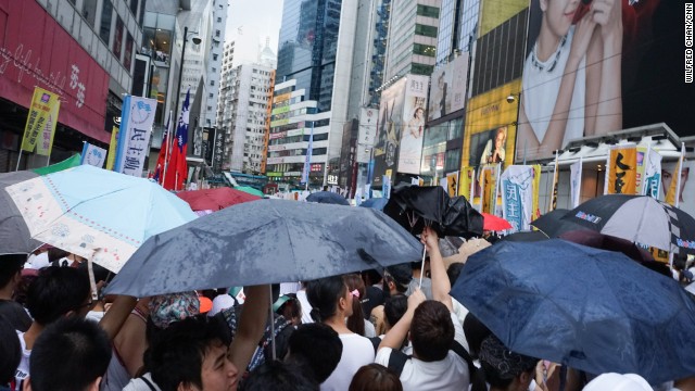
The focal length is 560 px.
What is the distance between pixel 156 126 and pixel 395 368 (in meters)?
42.2

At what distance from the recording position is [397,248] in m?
2.71

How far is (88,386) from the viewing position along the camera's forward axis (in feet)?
7.65

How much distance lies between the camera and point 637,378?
2156 millimetres

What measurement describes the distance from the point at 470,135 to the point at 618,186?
3456 centimetres

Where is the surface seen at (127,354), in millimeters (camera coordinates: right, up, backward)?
(-1252, -906, -3184)

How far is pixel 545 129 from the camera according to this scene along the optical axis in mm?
35750

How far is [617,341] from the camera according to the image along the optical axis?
239 centimetres

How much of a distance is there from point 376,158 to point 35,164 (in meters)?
62.2

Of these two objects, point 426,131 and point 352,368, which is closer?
point 352,368

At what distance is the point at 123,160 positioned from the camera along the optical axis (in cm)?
1246

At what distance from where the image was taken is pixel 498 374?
3.00 m

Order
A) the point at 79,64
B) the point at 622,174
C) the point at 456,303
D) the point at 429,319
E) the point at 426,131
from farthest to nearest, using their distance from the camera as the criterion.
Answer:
the point at 426,131
the point at 79,64
the point at 622,174
the point at 456,303
the point at 429,319

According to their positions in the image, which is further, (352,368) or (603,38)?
(603,38)

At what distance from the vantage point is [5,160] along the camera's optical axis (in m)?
16.2

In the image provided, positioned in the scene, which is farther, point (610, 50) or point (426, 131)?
point (426, 131)

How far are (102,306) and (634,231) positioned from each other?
186 inches

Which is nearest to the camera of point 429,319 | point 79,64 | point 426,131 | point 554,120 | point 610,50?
point 429,319

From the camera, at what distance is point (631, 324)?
7.99ft

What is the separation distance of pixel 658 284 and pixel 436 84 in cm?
6210

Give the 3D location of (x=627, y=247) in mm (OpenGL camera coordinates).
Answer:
(2134, -394, -4266)

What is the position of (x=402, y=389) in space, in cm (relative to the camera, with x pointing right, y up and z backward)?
(28, -97, -280)

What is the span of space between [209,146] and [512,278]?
68007mm
